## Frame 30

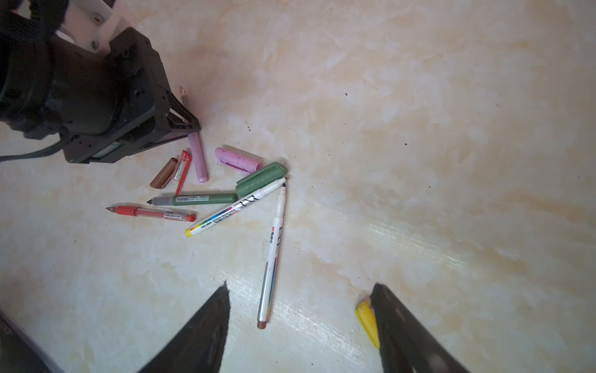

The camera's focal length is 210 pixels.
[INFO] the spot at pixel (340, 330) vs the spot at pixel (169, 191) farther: the spot at pixel (169, 191)
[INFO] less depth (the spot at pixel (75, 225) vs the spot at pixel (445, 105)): the spot at pixel (445, 105)
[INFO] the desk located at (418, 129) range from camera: 0.197 metres
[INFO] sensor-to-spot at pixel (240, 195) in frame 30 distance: 0.226 metres
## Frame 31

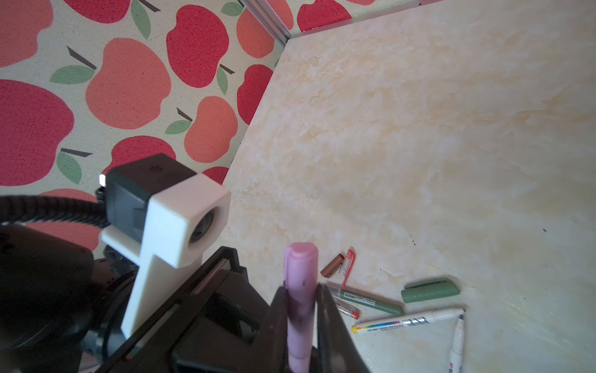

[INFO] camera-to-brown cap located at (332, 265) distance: 0.313 metres
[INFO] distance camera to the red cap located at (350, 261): 0.305 metres
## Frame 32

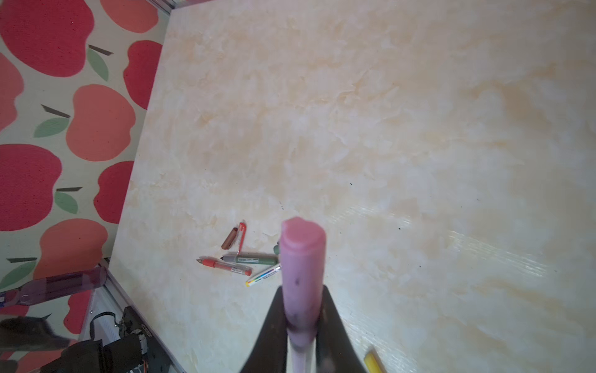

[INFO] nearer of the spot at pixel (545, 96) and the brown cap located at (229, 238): the spot at pixel (545, 96)
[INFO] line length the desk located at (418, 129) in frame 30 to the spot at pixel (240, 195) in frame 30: 0.189 metres
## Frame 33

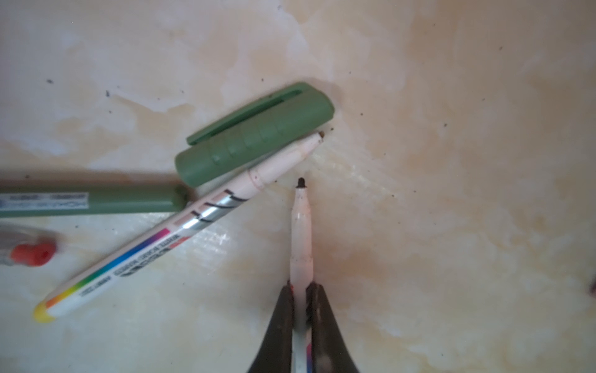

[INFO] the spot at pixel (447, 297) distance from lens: 0.104 metres
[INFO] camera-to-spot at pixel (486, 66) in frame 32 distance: 0.223 metres
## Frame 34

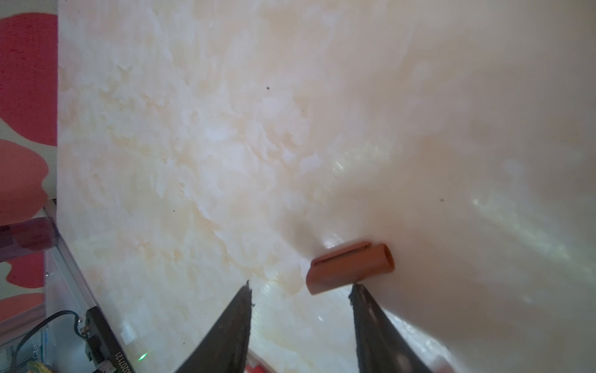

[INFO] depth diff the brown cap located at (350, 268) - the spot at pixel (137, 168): -0.096 metres
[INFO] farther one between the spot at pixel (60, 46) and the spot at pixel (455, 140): the spot at pixel (60, 46)
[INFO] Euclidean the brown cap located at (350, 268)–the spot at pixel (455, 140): 0.065 metres
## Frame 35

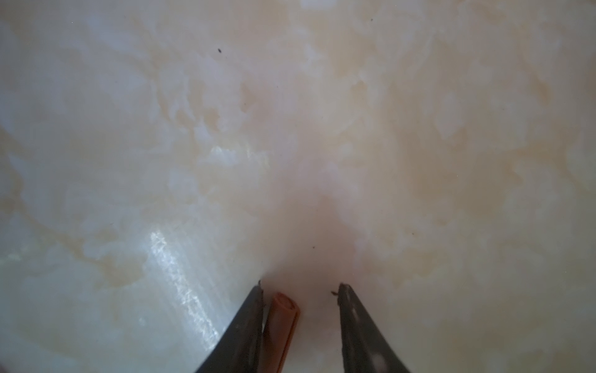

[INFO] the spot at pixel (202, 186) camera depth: 0.095 metres
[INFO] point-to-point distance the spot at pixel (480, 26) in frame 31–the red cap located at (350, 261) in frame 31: 0.362 metres
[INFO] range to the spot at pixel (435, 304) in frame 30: 0.175 metres
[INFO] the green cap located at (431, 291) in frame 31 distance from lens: 0.231 metres
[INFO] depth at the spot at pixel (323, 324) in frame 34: 0.114 metres
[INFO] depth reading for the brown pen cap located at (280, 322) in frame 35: 0.094 metres
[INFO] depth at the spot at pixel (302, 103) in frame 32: 0.333 metres
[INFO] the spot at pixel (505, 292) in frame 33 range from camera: 0.106 metres
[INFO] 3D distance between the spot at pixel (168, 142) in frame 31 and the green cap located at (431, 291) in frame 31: 0.628 metres
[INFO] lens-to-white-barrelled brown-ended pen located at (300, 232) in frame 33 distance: 0.088 metres
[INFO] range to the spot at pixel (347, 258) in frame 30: 0.197 metres
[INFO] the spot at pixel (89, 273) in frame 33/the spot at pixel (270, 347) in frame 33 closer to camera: the spot at pixel (270, 347) in frame 33
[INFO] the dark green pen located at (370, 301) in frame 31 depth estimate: 0.266 metres
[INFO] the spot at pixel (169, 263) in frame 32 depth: 0.455 metres
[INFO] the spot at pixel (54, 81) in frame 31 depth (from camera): 0.403 metres
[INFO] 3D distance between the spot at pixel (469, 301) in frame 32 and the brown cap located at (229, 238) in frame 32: 0.334 metres
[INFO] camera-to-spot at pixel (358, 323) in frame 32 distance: 0.257 metres
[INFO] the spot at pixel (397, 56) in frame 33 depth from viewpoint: 0.081 metres
